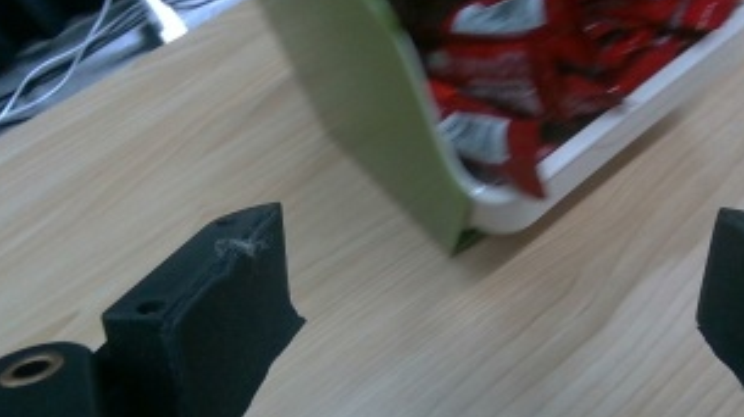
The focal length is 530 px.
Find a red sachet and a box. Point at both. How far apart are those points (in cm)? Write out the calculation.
Red sachet: at (493, 140), depth ≈ 16.0 cm
Box: at (350, 52), depth ≈ 16.4 cm
Offset across the image ≈ 5.2 cm
Depth offset = 16.4 − 16.0 = 0.4 cm
Straight-line distance = √(offset across the image² + depth offset²) = √(5.2² + 0.4²) = 5.2 cm
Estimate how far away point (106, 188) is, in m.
0.304
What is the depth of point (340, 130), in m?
0.255
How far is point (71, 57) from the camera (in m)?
1.682
